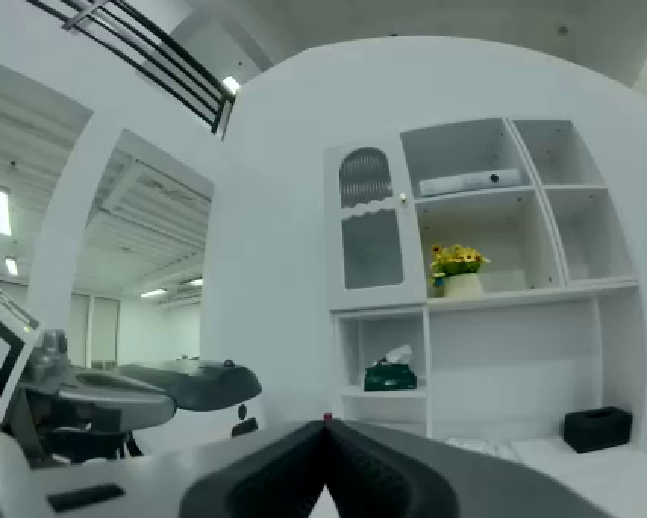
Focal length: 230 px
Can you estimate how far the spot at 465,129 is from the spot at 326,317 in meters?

Approx. 0.93 m.

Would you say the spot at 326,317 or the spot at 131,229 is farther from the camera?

The spot at 131,229.

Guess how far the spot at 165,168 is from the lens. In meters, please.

Approx. 1.51 m.

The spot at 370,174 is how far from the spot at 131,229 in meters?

Approx. 3.17 m.

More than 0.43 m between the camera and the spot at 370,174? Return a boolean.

True

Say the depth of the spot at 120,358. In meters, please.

Approx. 4.24 m.

